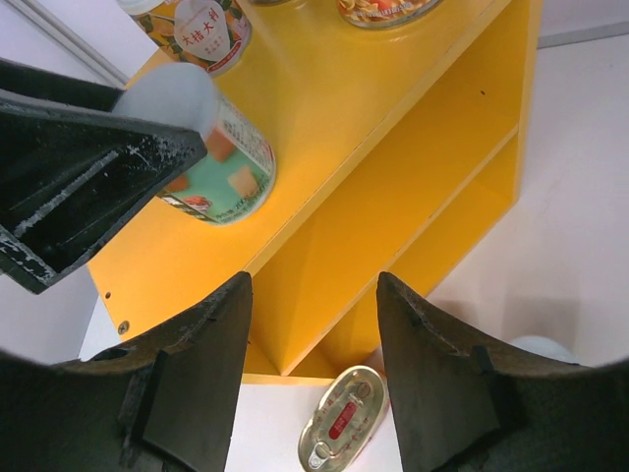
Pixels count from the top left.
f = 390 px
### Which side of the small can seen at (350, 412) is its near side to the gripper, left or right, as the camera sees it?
left

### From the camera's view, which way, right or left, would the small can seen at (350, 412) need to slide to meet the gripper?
left

